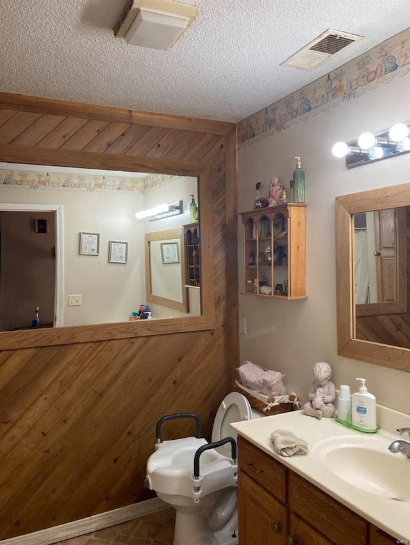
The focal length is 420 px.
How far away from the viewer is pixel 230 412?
2.62 m

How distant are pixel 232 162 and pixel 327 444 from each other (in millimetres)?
1889

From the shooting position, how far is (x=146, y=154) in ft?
8.77

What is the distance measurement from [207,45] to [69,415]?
210cm

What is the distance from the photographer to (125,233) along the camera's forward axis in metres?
2.67

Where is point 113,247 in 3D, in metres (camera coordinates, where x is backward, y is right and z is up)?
(-2.64, -0.57, 0.16)

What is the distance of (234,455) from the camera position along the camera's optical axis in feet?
7.31

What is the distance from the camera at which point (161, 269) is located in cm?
274

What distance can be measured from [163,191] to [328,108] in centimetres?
112

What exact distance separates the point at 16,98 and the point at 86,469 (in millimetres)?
2166

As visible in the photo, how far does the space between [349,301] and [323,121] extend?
3.02 ft

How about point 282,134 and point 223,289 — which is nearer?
point 282,134

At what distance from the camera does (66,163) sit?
8.09ft

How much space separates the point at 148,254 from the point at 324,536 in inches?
71.3

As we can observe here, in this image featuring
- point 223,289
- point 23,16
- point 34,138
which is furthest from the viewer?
point 223,289

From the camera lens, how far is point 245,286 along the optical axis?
2.66 metres

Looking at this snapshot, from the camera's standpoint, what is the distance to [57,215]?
8.19 feet

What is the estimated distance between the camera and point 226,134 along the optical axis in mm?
2881

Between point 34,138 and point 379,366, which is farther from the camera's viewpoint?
point 34,138

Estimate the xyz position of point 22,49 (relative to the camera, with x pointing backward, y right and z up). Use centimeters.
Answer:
(-182, -79, 96)

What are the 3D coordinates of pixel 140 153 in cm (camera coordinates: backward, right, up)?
(-266, -40, 74)

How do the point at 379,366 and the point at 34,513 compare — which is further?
the point at 34,513

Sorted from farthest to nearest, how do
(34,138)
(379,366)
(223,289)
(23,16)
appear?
(223,289) > (34,138) > (379,366) > (23,16)
